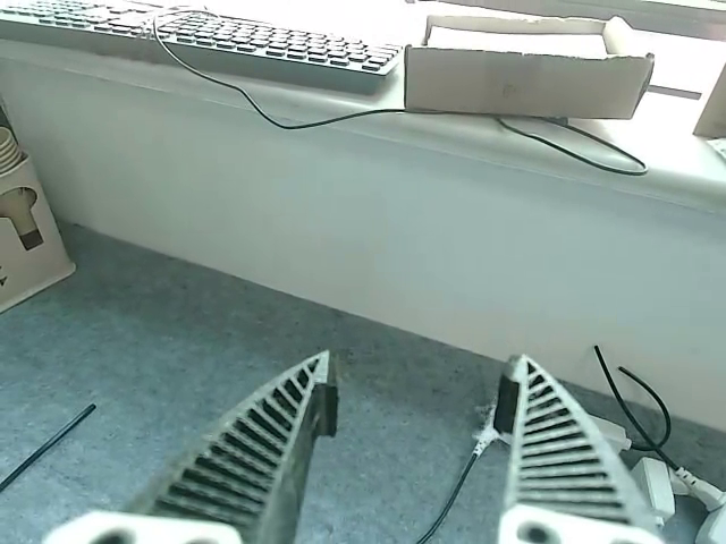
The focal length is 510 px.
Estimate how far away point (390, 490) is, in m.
0.444
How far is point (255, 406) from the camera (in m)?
0.105
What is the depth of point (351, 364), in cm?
55.5
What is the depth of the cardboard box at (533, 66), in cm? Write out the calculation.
Physical size ≈ 18.1 cm
Edges: (405, 63), (652, 69)
Size in the image = √((652 − 405)² + (69 − 63)²) = 247 px
Distance = focal length × physical size ÷ size in the image = 510 × 18.1 ÷ 247 = 37.4 cm
